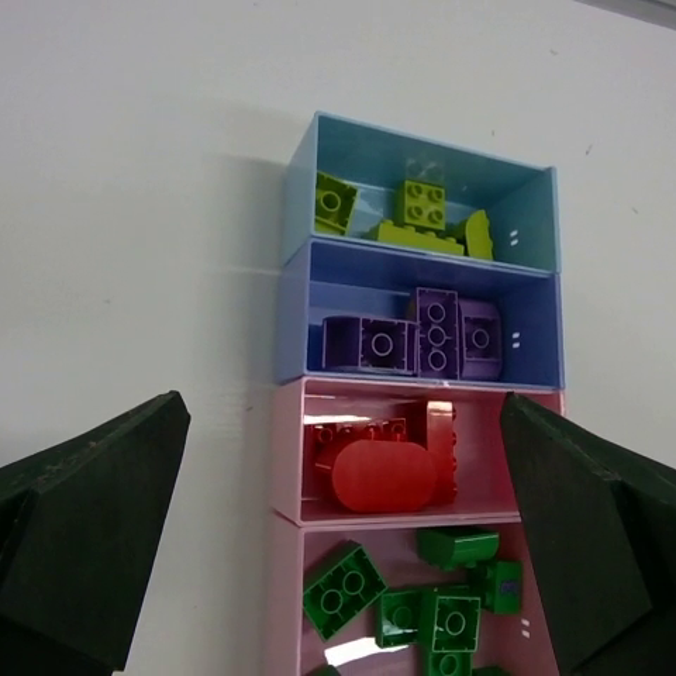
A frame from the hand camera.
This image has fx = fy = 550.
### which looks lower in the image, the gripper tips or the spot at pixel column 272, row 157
The gripper tips.

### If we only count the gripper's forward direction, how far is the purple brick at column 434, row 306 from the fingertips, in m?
0.175 m.

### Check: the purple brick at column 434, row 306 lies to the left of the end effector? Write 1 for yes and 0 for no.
0

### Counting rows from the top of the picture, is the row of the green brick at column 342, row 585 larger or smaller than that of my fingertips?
Larger.

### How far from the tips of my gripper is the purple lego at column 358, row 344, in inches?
6.9 in.

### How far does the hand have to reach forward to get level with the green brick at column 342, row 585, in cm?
1.4 cm.

